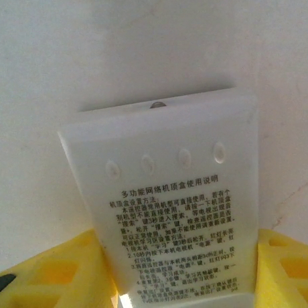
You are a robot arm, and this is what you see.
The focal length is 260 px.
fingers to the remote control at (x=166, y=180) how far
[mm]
39
